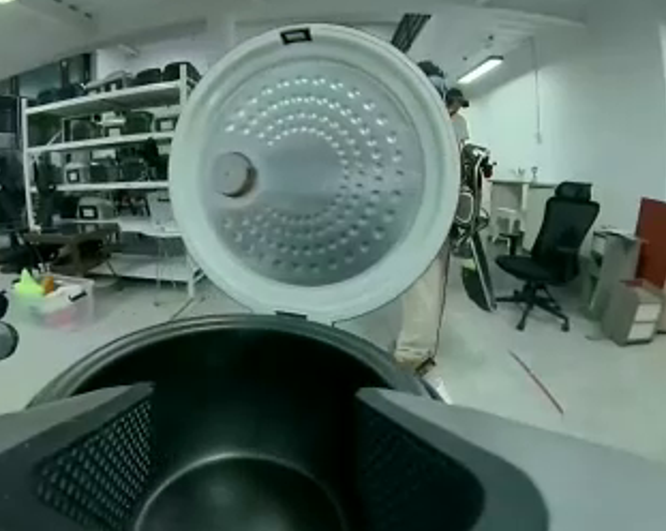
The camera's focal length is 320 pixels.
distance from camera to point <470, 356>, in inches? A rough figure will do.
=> Roughly 80 in.
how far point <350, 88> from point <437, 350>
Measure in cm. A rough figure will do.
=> It's about 207 cm.
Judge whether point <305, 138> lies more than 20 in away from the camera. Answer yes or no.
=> No.
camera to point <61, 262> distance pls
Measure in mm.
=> Close to 2159 mm.
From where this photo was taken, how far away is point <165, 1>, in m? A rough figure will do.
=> Around 2.26 m.
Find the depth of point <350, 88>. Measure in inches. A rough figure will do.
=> Somewhere near 10 in.
